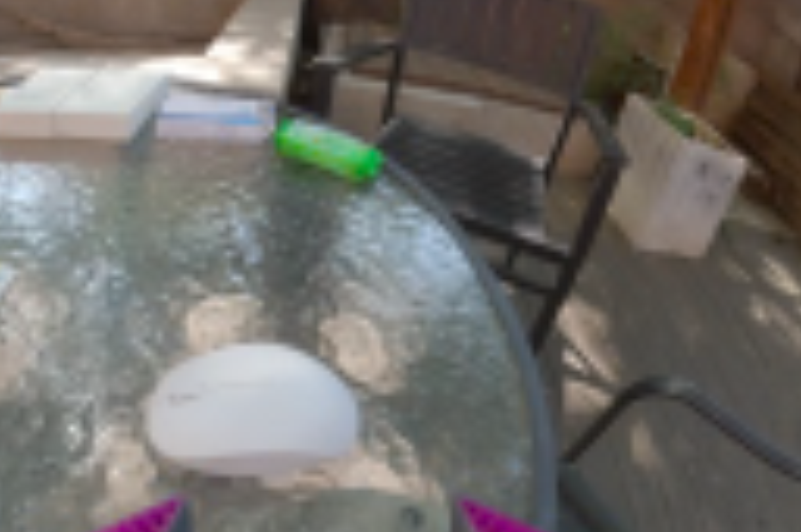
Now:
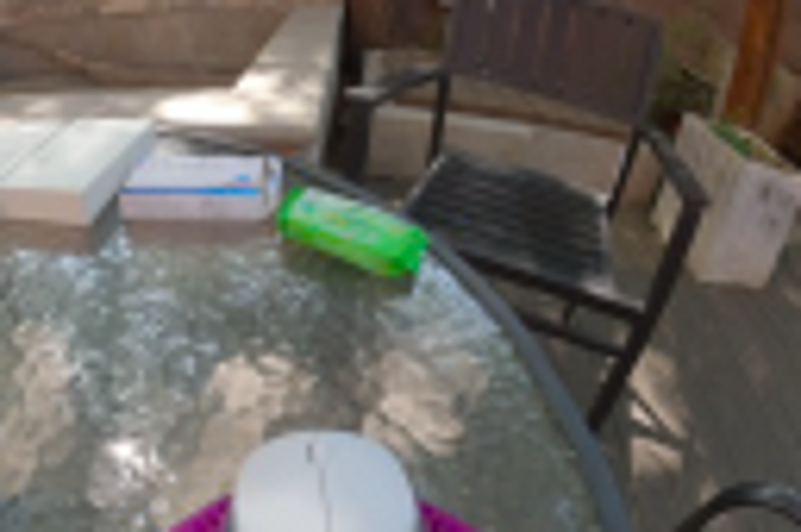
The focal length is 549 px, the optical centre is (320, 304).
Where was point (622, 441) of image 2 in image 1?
[555, 378]
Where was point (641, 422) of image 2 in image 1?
[573, 366]
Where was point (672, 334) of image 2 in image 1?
[607, 293]
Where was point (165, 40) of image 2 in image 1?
[133, 8]
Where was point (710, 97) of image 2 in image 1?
[659, 80]
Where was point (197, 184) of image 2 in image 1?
[213, 113]
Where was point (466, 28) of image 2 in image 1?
[422, 5]
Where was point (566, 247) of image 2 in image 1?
[504, 201]
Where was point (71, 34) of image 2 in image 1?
[42, 0]
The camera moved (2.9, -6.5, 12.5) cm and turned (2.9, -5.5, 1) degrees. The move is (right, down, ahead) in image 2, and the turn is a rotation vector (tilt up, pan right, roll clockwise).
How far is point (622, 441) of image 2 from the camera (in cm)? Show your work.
Same point in image 1: (555, 378)
Lens distortion: too large to triangulate
Estimated depth ~ 113.5 cm
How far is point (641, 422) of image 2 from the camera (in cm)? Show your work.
Same point in image 1: (573, 366)
Lens distortion: too large to triangulate
Estimated depth ~ 117.9 cm
